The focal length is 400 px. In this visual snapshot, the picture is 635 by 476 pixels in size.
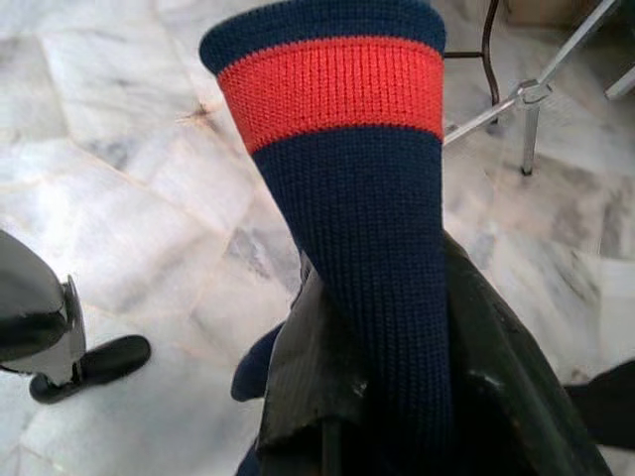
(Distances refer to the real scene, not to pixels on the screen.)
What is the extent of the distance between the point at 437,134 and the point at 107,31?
4.017ft

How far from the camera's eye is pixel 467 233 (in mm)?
966

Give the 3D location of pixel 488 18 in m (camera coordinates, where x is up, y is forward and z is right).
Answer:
(0.562, 1.038, 0.453)

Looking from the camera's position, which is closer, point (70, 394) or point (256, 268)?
point (70, 394)

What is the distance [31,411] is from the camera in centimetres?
65.0

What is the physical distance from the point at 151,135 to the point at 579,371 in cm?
109.5

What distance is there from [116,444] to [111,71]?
83.0cm

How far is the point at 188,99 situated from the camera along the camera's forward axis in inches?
38.76

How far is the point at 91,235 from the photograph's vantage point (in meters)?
0.797

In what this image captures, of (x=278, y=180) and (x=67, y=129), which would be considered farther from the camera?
(x=67, y=129)

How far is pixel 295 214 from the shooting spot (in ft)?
0.205

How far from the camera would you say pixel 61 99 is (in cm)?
92.0

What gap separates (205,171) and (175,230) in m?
0.161

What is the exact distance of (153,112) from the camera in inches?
37.54

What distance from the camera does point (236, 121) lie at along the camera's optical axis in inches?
2.60

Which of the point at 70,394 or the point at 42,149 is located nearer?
the point at 70,394

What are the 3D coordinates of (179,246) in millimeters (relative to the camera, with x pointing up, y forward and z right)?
(-27, 824, -281)
